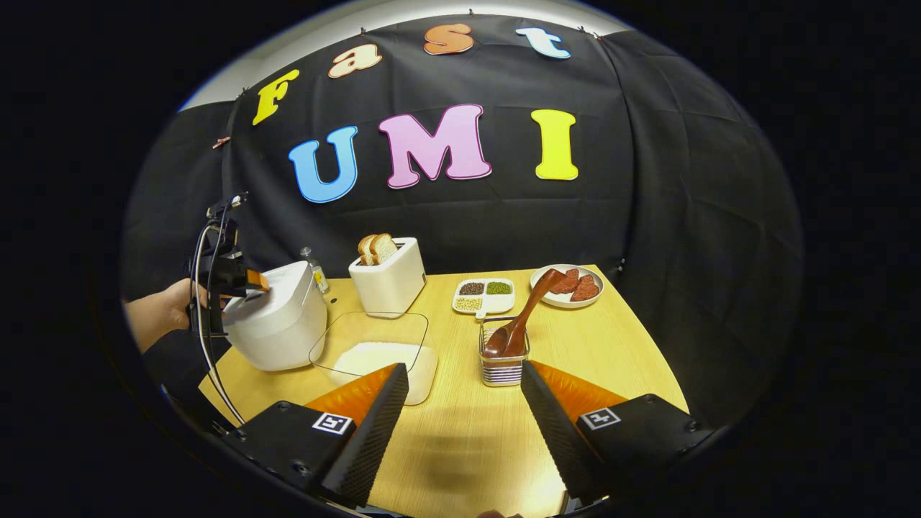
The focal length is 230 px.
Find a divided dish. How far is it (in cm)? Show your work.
Position in the image: (483, 295)
Opposite edges: (452, 300), (515, 297)
Span in the image = sqrt((515 - 452)^2 + (300 - 297)^2) = 63 px
Physical span ≈ 16.3 cm
Distance = focal length * physical span / span in the image = 230 * 16.3 / 63 = 59.5 cm
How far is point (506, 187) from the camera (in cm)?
73.7
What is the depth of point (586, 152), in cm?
66.3
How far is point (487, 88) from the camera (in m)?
0.583
